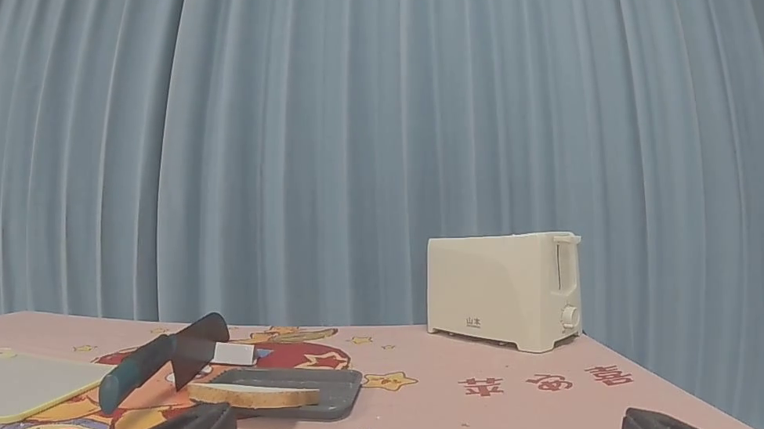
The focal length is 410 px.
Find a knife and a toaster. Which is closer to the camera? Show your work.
Knife: pixel (190, 349), depth: about 40.3 cm
Toaster: pixel (497, 286), depth: about 55.8 cm
Comparison: 40.3 < 55.8
Closer to the camera: knife
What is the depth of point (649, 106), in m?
1.267
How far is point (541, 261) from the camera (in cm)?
52.4
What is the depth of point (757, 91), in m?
1.269
